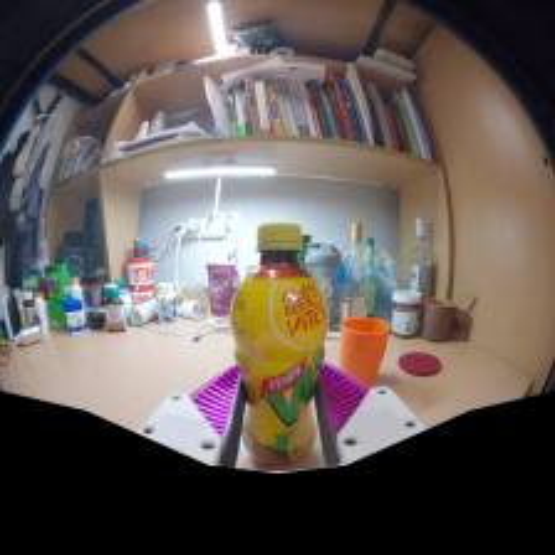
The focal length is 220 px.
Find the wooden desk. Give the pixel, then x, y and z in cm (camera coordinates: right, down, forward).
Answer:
(125, 372), at (-25.9, 16.3, 26.6)

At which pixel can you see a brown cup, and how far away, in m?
(439,320), 0.396 m

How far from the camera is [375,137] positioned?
1.442 ft

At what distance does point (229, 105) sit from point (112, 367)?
2.293ft

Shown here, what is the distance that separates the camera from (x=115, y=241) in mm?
548

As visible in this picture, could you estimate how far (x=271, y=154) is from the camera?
0.49 m

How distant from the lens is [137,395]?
221 mm

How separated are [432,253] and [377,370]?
16.93 inches

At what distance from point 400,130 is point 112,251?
97.7 centimetres

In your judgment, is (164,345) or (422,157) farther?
(422,157)

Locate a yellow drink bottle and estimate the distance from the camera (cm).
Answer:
(278, 348), 9.8 cm

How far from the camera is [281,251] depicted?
113 millimetres

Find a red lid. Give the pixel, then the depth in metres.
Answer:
[419,365], 0.309 metres

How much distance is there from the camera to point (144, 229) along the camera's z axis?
79.3 centimetres

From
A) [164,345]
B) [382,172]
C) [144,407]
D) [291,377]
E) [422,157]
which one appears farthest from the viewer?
[382,172]

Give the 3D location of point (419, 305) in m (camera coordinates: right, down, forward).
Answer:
(0.348, 0.073, 0.448)

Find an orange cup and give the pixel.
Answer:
(365, 348)

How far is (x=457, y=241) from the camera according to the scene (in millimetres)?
428

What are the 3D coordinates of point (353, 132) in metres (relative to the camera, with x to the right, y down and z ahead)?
(0.191, -0.369, 0.440)

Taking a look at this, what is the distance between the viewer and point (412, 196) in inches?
23.76

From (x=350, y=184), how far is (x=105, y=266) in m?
0.95

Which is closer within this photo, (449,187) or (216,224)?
(449,187)

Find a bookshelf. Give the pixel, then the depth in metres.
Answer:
(310, 112), 0.454 metres
